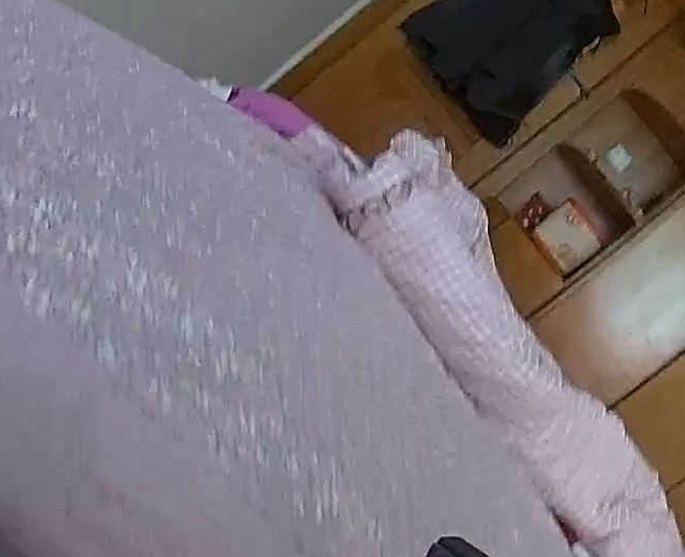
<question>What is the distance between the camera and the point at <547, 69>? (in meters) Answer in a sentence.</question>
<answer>The range from the camera to the point at <547, 69> is 3.277 meters.</answer>
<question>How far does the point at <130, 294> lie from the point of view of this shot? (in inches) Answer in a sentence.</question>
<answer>The depth of the point at <130, 294> is 12.3 inches.</answer>
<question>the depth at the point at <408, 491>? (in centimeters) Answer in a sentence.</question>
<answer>The z-distance from the camera to the point at <408, 491> is 47.2 centimeters.</answer>
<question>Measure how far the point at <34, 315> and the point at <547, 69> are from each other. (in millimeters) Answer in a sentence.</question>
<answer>The estimated distance from the point at <547, 69> to the point at <34, 315> is 3334 millimeters.</answer>
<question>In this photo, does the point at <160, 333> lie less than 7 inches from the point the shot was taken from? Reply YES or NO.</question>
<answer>NO</answer>
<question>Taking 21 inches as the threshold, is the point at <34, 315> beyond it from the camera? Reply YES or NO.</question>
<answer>NO</answer>
